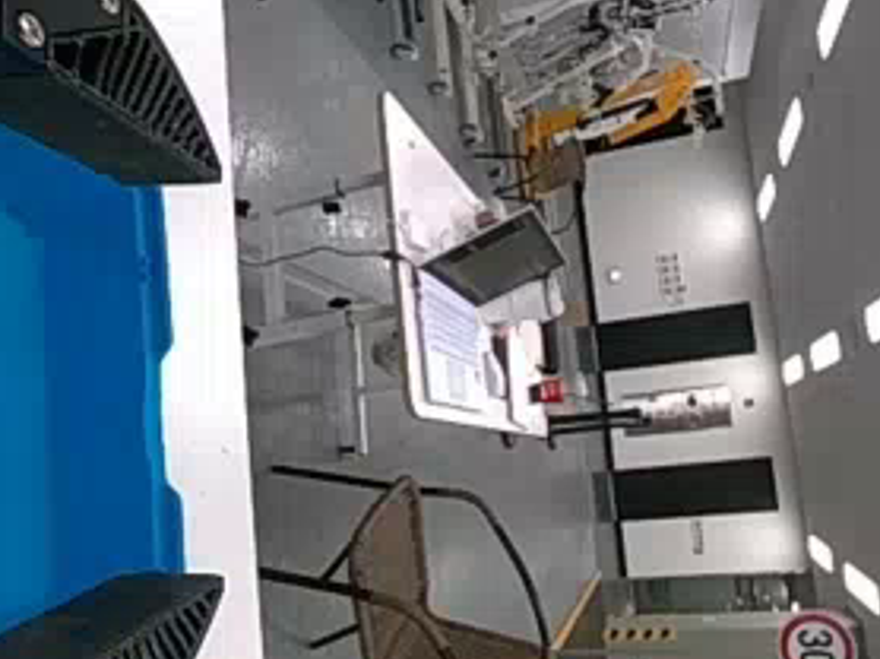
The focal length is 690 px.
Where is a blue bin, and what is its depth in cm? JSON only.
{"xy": [39, 502], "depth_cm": 39.2}
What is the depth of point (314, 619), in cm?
210.6
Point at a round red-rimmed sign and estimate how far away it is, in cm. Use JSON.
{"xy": [818, 647], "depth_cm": 431.1}
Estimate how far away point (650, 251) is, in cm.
813.7
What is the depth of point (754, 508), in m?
8.459
